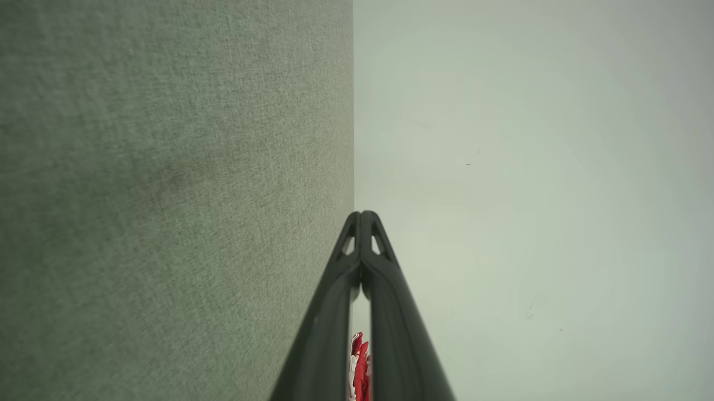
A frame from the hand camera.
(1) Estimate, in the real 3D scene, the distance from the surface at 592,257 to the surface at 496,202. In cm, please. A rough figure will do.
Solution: roughly 18 cm
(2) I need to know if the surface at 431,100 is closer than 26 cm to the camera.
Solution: Nope
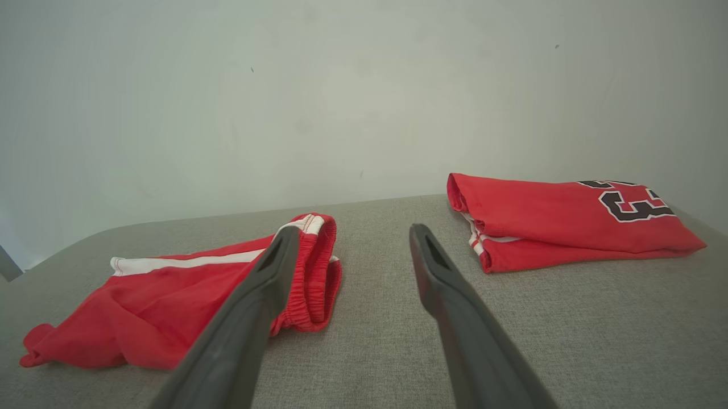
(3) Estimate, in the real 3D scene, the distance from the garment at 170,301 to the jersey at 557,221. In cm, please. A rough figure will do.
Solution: roughly 35 cm
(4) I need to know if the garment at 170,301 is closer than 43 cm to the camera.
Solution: Yep
